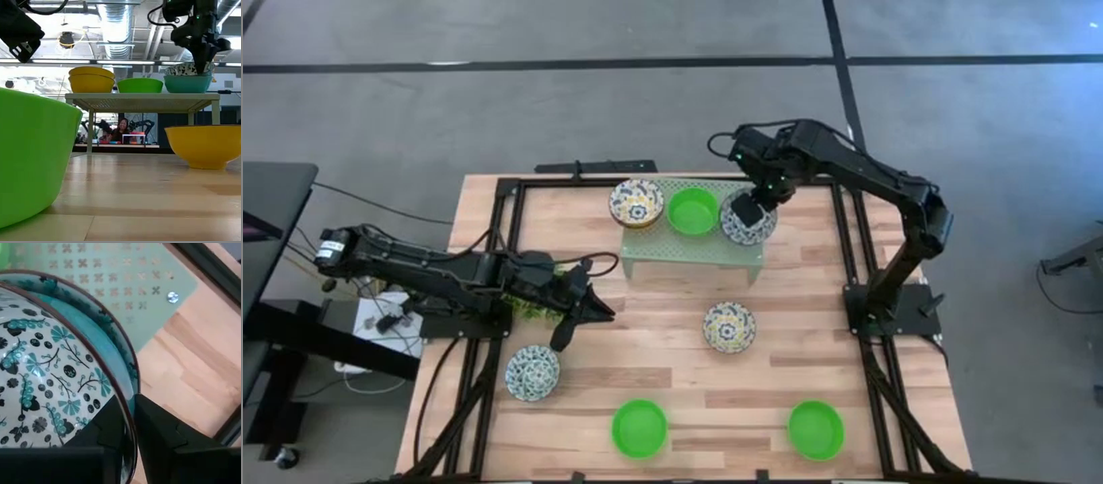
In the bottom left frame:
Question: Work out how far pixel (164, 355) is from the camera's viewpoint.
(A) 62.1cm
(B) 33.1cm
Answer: B

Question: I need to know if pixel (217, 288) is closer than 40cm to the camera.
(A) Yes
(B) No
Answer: A

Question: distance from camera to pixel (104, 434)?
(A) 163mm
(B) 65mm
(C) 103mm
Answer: B

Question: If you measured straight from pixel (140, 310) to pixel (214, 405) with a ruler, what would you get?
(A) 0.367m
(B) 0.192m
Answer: B

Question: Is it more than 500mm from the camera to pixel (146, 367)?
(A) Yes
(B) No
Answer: B

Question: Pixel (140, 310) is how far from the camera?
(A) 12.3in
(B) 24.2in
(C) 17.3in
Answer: A

